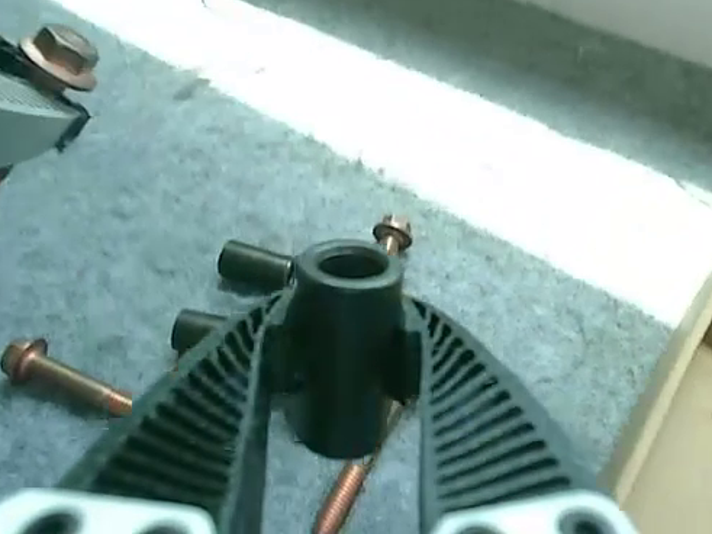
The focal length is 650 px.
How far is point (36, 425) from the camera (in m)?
0.263
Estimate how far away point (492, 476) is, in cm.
8.1
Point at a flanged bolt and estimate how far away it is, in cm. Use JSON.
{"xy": [23, 360], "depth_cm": 26.8}
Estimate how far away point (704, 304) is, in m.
0.269
